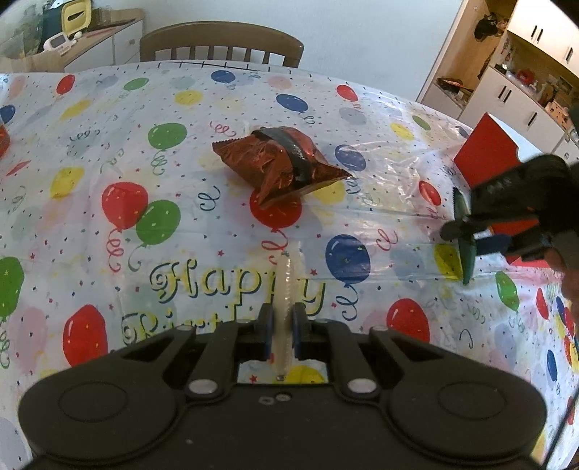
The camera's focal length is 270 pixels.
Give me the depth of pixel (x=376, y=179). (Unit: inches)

10.8

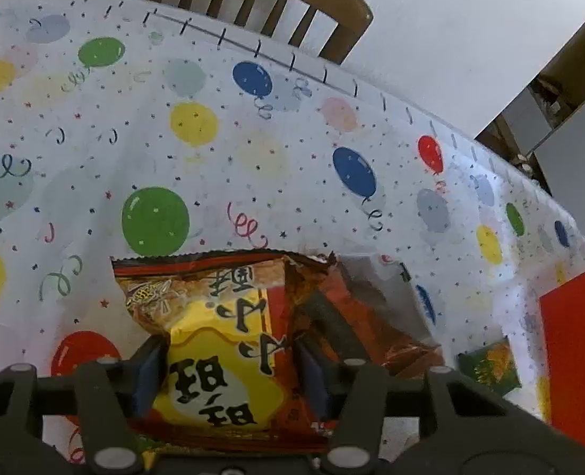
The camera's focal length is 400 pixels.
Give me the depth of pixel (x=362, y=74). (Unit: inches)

44.0

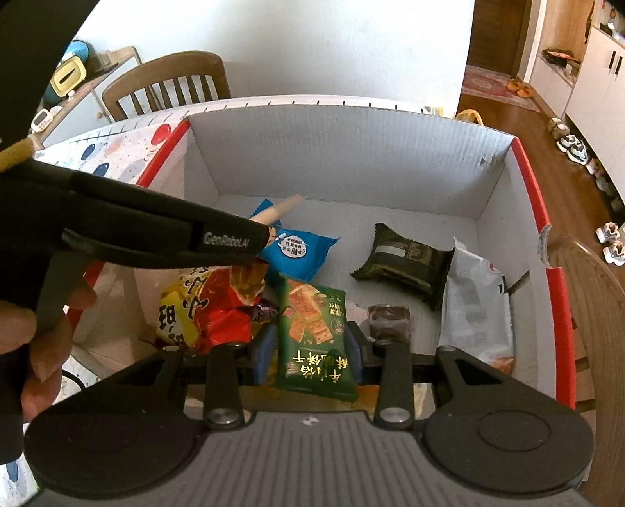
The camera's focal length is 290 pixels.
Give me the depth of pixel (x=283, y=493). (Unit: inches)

1.4

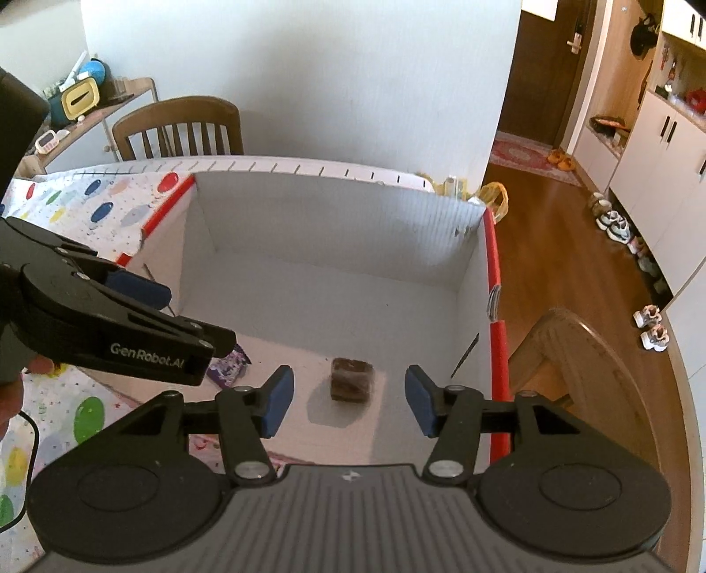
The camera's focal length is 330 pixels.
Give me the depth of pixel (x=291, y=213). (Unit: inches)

11.7

